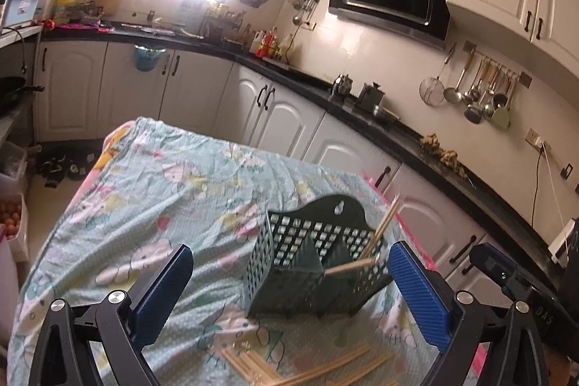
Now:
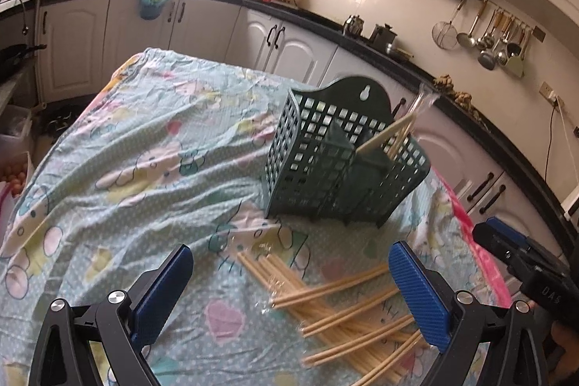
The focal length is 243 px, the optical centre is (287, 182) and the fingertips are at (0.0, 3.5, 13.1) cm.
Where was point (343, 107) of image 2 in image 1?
[318, 221]
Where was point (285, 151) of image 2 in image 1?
[261, 273]
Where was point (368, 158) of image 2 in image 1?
[336, 276]
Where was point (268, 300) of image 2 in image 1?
out of view
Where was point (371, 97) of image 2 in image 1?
[345, 211]
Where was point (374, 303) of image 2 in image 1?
out of view
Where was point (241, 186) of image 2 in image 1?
[225, 288]
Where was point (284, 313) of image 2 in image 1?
out of view
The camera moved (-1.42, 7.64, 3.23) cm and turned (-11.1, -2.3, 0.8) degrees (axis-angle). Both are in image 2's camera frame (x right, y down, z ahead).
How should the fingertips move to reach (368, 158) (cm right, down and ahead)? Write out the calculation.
Match in image 1: (336, 276)
Lens distortion: too large to triangulate
Depth by eye ≈ 23.4 cm
Right of the camera ≈ 8.2 cm
Down from the camera ≈ -2.4 cm
Offset = (right, down, depth) - fingertips = (8.2, -2.4, 23.4) - (0.0, 3.5, 13.1) = (8.2, -5.9, 10.3) cm
If I closed now, would that point be between the fingertips? no
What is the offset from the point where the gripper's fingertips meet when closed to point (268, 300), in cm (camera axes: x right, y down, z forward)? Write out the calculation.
Match in image 1: out of view, so can't triangulate
Depth by eye ≈ 19.2 cm
Right of the camera ≈ -1.6 cm
Down from the camera ≈ 10.3 cm
Offset = (right, down, depth) - fingertips = (-1.6, 10.3, 19.2) - (0.0, 3.5, 13.1) = (-1.6, 6.8, 6.1) cm
If I closed now, would that point be between the fingertips? no
